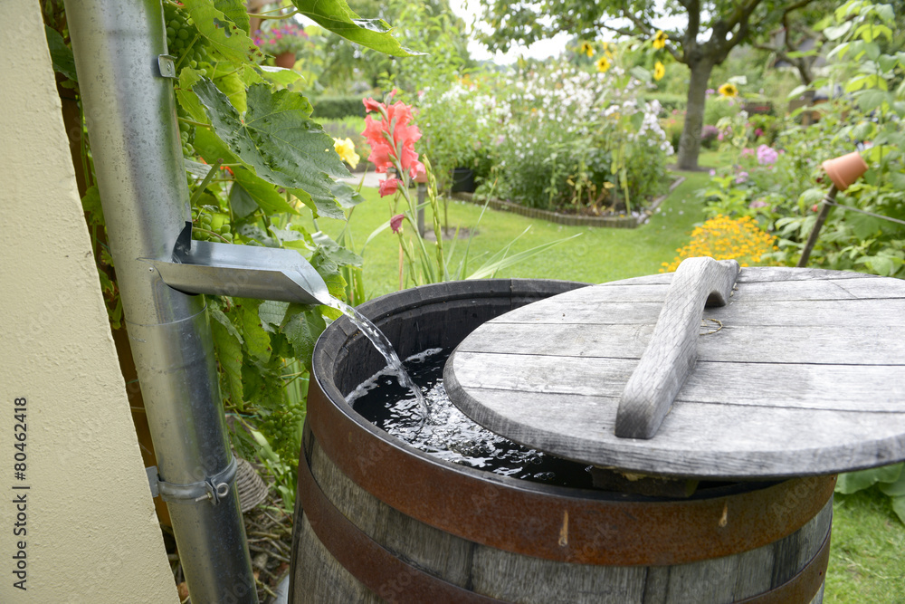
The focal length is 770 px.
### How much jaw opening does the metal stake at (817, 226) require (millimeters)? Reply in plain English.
Around 22 mm, I'd say.

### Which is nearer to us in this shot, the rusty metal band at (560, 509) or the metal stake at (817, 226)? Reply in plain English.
The rusty metal band, I think.

